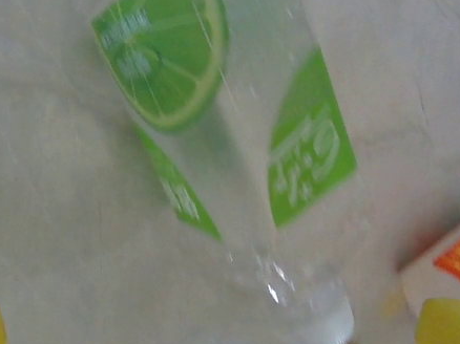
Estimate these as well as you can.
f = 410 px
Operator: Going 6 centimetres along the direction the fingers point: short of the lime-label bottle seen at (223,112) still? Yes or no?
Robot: no
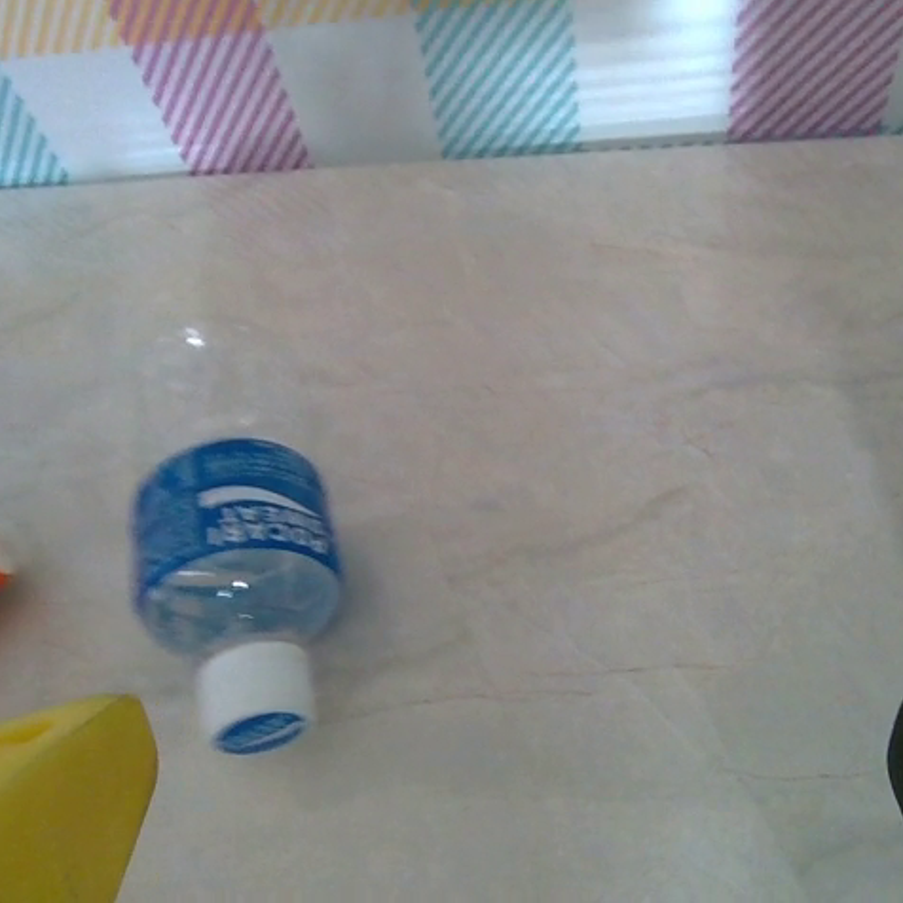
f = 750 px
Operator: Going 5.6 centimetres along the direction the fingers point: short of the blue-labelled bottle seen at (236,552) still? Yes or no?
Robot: yes
